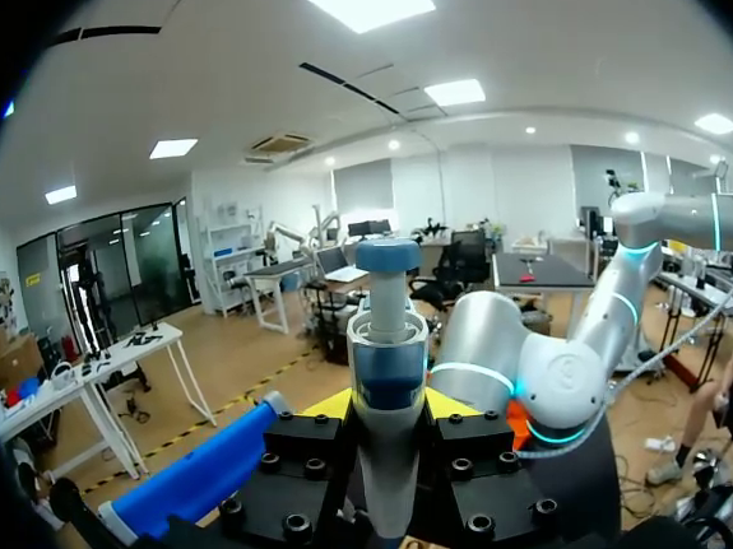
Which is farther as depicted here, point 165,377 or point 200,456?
point 165,377

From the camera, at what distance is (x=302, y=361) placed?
8.008ft

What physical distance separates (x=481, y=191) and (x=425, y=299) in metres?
3.30

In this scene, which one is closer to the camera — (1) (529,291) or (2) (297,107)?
(1) (529,291)

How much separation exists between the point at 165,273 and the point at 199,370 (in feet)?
11.35

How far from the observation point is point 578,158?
138.33 inches

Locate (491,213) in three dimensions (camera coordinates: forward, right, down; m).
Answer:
(4.595, 2.310, -1.173)

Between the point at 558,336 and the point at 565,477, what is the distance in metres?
2.38

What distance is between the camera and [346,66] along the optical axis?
72.94 inches

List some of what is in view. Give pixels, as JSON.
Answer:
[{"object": "pipette", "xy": [386, 378]}]

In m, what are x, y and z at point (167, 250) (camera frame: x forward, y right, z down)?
(4.605, -4.236, -0.572)

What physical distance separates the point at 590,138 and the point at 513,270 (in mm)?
3624

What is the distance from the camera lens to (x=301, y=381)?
2102 mm

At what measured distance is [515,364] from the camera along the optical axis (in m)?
0.25

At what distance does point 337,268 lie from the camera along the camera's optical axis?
2.44 meters

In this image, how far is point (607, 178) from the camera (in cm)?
135.6

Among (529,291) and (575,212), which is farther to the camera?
(575,212)

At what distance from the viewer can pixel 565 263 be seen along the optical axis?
1.93 meters
